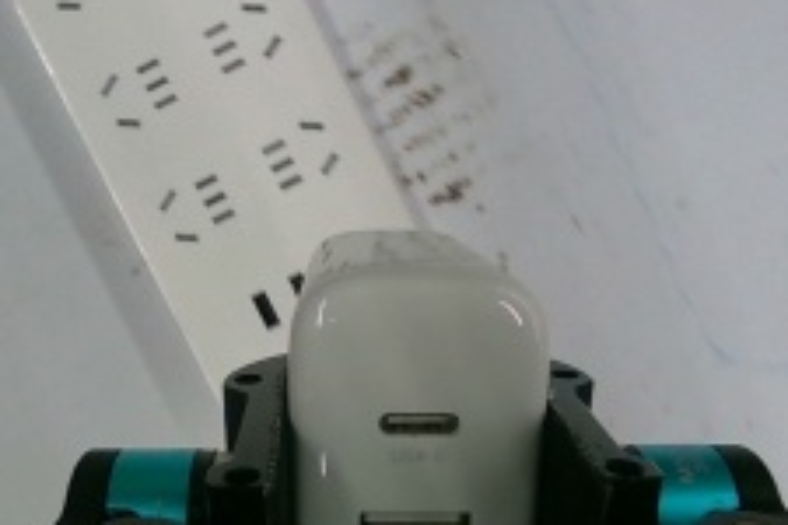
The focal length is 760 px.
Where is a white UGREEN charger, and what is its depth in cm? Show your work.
Position in the image: (418, 362)
Edge pixels: (299, 449), (537, 449)
Size in pixels = 537 − 299 = 238 px
True size ≈ 2.9 cm
Distance from the camera = focal length × true size / size in pixels = 760 × 2.9 / 238 = 9.3 cm
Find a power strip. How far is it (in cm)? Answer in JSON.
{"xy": [204, 106], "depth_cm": 25.0}
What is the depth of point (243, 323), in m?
0.26
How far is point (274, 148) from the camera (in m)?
0.25
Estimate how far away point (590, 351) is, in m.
0.28
